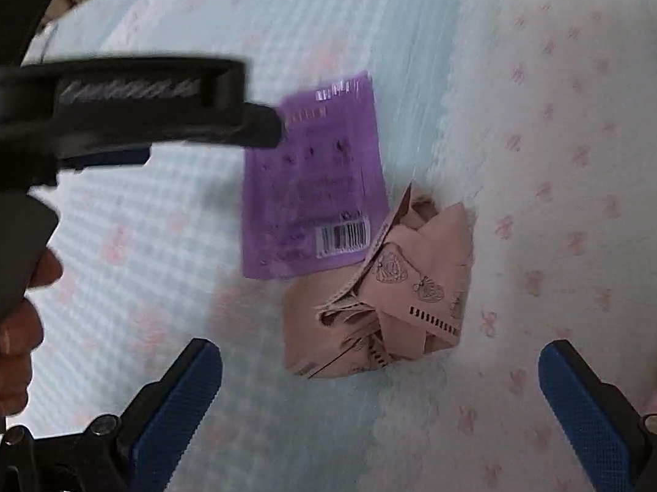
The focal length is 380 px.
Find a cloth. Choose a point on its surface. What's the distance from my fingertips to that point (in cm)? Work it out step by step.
Where the fingertips would meet: at (379, 336), depth ≈ 12.9 cm
Cloth: at (383, 295), depth ≈ 18.4 cm
Ahead = object depth - fingertip depth = 18.4 - 12.9 = 5.5 cm
Right of the fingertips ≈ 0.3 cm
Down from the fingertips ≈ -0.6 cm
Straight-line distance = √(ahead² + right² + down²) = √(5.5² + 0.3² + (-0.6)²) = 5.5 cm
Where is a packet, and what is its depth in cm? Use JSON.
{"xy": [316, 186], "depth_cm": 24.0}
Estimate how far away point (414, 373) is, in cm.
19.1
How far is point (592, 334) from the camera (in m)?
0.174
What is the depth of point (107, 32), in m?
0.431
